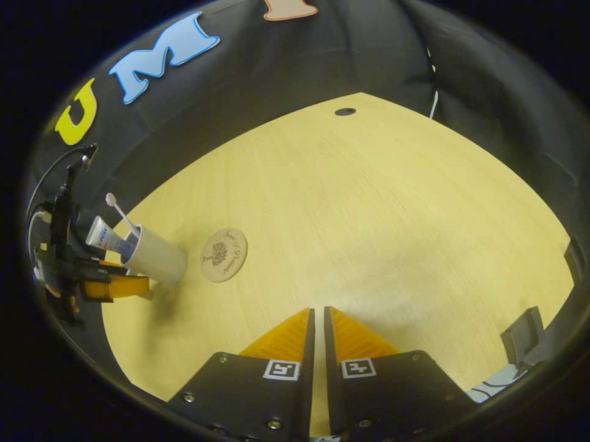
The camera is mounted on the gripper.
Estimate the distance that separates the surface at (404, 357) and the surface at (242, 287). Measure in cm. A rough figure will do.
It's about 23 cm.

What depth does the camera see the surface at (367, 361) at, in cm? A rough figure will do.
6 cm or so.

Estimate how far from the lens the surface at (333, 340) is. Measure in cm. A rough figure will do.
About 9 cm from the camera.

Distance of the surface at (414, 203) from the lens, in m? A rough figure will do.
Estimated at 0.23 m.

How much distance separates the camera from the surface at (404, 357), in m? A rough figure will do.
0.06 m.

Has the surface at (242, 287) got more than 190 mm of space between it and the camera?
yes

